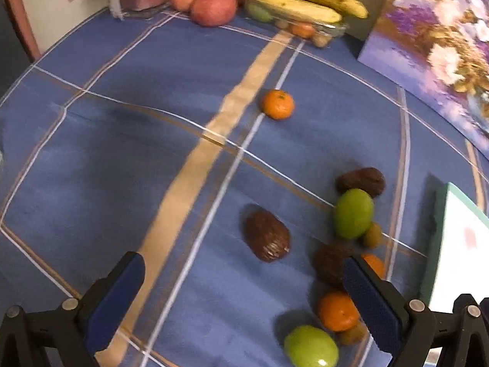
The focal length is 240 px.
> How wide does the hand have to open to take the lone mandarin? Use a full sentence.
The true width of the lone mandarin is 3.6 cm.
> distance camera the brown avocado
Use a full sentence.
From where the picture was taken, the brown avocado is about 18.1 cm away.
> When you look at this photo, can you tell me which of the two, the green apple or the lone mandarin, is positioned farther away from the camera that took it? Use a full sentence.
Of the green apple and the lone mandarin, the one sitting further away is the lone mandarin.
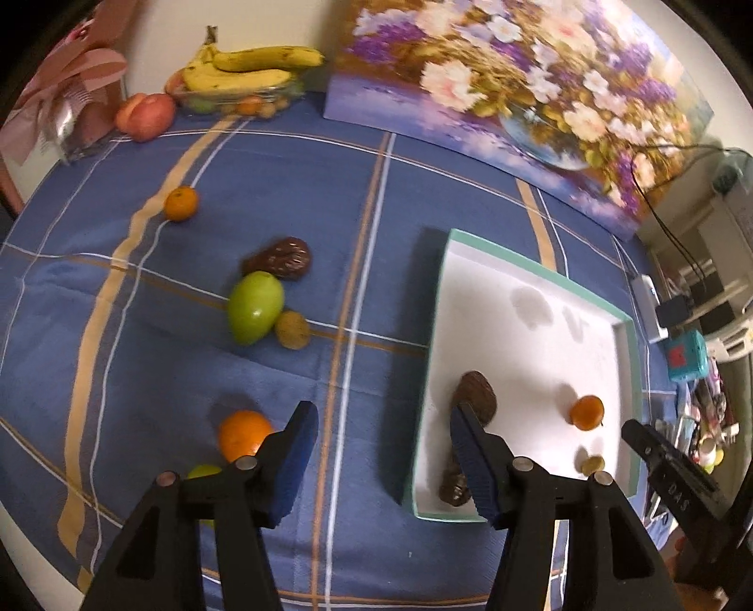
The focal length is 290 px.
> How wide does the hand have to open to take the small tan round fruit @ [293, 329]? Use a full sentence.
The true width of the small tan round fruit @ [293, 329] is 2.3 cm.
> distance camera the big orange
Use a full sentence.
From where the picture was taken, the big orange is about 14.5 cm away.
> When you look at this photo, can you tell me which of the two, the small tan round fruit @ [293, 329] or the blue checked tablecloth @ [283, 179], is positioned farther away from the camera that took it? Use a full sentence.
Of the small tan round fruit @ [293, 329] and the blue checked tablecloth, the one sitting further away is the blue checked tablecloth.
